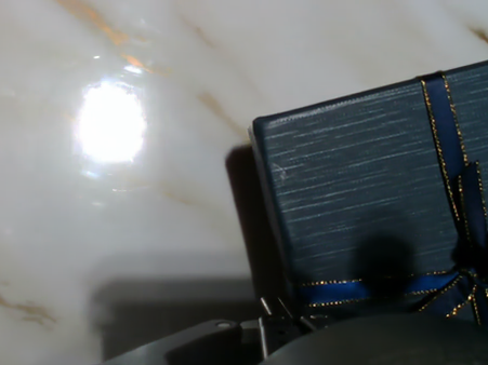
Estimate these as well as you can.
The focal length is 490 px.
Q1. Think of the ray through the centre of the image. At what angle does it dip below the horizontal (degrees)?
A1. 75°

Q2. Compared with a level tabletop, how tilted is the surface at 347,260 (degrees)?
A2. 32°

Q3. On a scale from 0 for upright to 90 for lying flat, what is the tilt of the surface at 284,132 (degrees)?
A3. 76°

